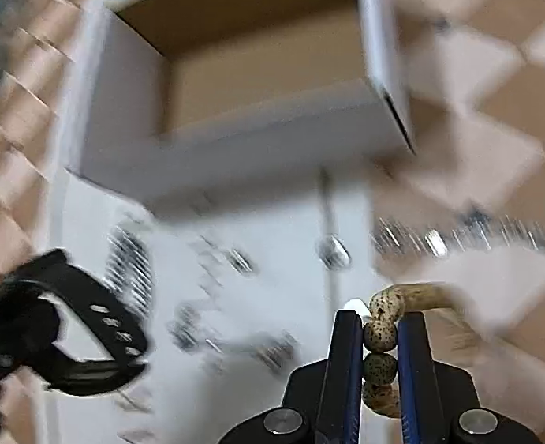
1. Between pixel (x=0, y=232) and pixel (x=285, y=68), what's closest to the camera?
pixel (x=285, y=68)
2. Work out how far pixel (x=156, y=108) is from the camera's viewpoint. I need it in centimetres.
33.5 cm
3. From where the camera is, is pixel (x=63, y=381) the more distant one compared to pixel (x=132, y=272)?
no
4. If I'm looking through this camera, how far away is pixel (x=378, y=351) in centimetres?
11.9 cm
5. Pixel (x=151, y=89) is less than 20 cm from camera, true?
no
